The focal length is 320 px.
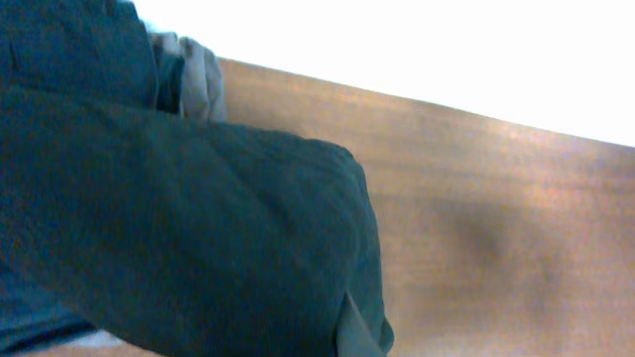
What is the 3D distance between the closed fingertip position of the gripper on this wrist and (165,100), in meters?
0.258

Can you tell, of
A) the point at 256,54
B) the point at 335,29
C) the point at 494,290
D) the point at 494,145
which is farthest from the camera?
the point at 494,145

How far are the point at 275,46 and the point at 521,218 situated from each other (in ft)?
1.324

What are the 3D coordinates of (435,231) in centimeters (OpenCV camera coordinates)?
(14.3, 6.4, 39.3)

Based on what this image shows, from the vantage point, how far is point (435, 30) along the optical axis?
0.337m

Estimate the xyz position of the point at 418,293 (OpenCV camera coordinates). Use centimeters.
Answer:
(11.1, 12.6, 35.5)

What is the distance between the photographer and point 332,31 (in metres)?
0.333

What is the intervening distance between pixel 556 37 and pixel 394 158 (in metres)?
0.219

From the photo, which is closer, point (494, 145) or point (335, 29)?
point (335, 29)

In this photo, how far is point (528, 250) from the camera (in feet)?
1.430

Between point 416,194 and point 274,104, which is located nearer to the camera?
point 274,104

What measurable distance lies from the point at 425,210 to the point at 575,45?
10.04 inches

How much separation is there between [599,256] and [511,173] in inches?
7.35

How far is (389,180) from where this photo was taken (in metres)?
0.396

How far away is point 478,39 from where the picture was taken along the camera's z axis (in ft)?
1.150

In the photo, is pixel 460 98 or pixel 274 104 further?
pixel 460 98

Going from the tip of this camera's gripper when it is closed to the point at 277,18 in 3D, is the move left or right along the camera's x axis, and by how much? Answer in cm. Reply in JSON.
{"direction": "left", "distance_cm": 3.9}

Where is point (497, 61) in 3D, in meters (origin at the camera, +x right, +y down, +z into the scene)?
(0.217, -0.142, 0.387)

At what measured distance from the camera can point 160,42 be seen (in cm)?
29.8

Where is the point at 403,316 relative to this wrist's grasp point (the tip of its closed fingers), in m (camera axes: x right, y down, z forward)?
(0.091, 0.112, 0.244)

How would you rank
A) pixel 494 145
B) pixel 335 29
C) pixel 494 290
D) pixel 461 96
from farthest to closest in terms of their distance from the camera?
pixel 494 145 > pixel 461 96 > pixel 494 290 > pixel 335 29

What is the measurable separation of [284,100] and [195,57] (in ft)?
0.353

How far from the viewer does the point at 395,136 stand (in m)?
0.424

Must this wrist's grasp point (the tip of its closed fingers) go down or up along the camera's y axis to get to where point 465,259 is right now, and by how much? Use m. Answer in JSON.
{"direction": "down", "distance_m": 0.065}

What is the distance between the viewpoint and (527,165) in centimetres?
49.9

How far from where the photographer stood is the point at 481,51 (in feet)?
1.211

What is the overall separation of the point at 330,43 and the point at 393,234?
22.5 cm
